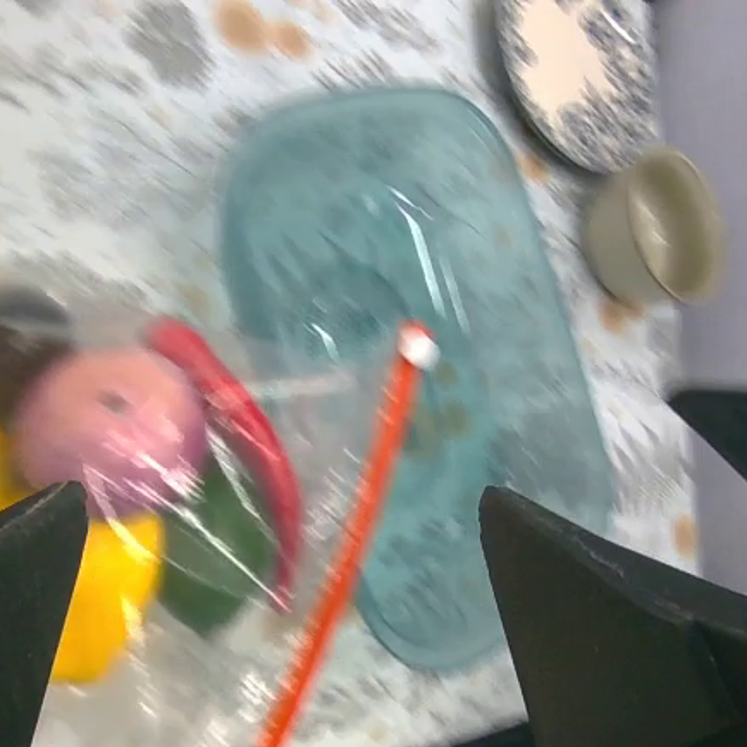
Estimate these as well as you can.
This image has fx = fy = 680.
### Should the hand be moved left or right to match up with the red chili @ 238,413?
Should be left.

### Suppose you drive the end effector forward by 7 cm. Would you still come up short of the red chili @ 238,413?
yes

